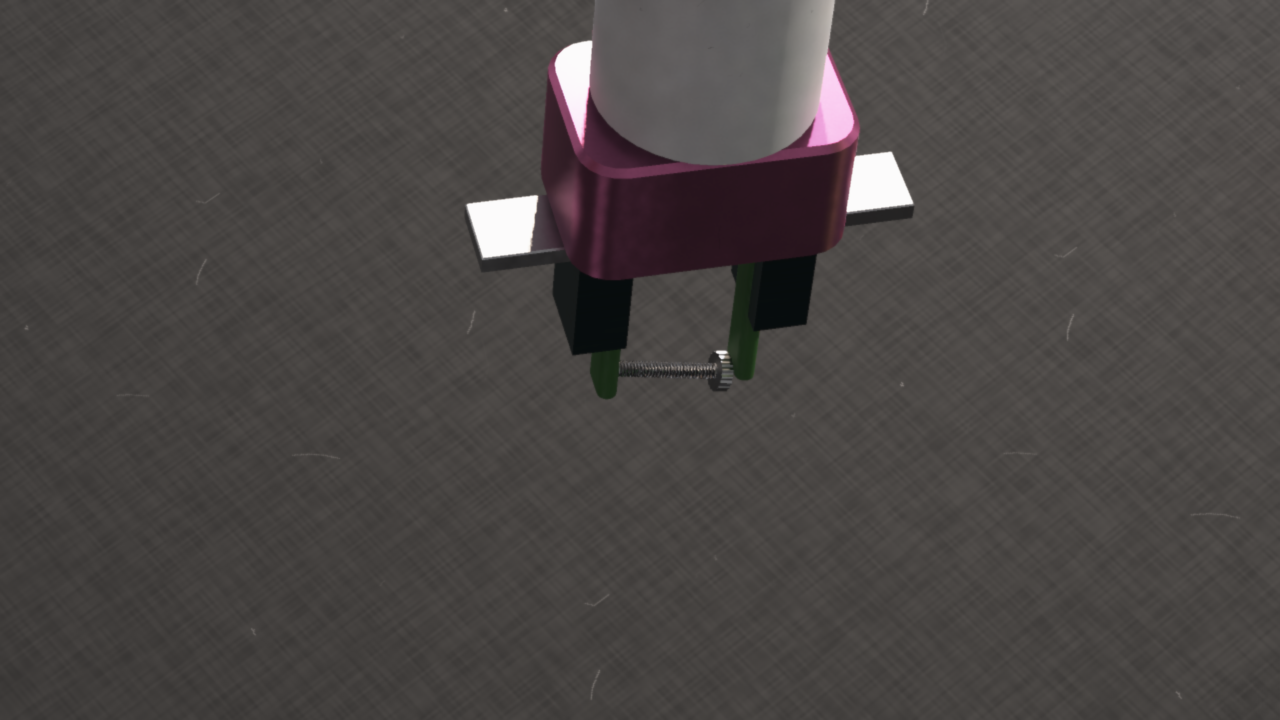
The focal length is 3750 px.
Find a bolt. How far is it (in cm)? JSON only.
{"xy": [712, 370], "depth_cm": 111.2}
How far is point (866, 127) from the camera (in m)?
1.597
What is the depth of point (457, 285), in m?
1.554
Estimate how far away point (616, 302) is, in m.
1.063
